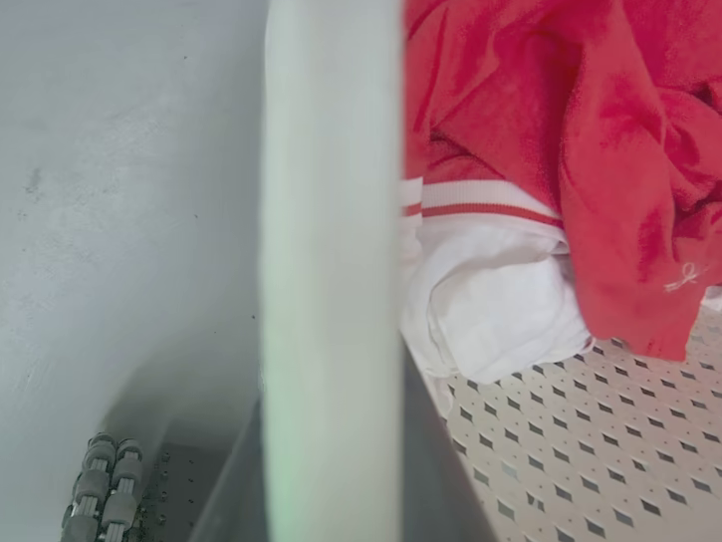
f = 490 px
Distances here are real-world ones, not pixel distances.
dist point (44, 389) to point (217, 269): 185mm
point (44, 389) z-depth: 420mm
farther from viewpoint point (29, 13) vs point (114, 418): point (114, 418)
farther object (point (41, 293) | point (154, 429)): point (154, 429)
estimated 3D distance, point (29, 13) to point (114, 418): 337mm
